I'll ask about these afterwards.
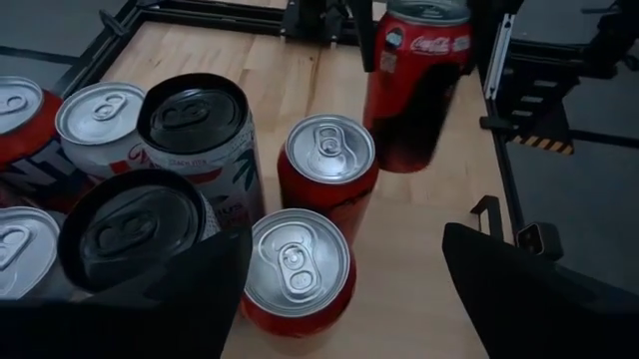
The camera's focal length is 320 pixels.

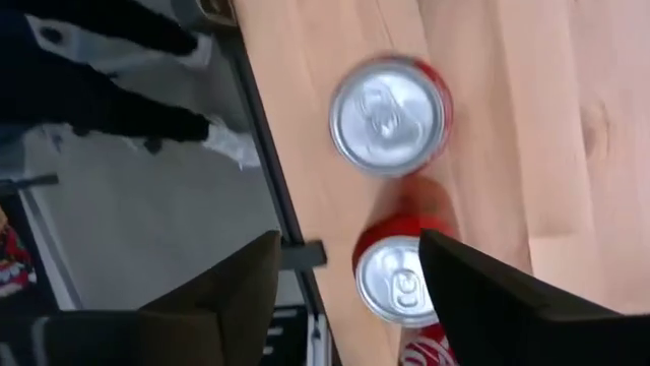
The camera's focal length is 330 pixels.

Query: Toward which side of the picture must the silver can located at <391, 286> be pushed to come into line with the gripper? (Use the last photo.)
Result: left
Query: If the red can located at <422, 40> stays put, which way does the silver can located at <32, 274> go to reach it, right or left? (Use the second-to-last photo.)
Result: right
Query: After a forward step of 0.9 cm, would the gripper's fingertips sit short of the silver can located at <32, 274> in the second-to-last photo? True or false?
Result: true
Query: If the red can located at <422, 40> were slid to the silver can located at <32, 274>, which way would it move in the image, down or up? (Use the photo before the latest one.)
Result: down
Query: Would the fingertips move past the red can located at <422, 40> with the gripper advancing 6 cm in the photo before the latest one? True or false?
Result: false
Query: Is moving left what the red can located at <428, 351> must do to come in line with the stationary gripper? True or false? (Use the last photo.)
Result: true
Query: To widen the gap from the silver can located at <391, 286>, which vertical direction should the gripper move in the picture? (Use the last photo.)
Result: up
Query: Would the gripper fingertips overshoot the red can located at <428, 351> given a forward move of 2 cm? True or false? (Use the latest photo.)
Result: false
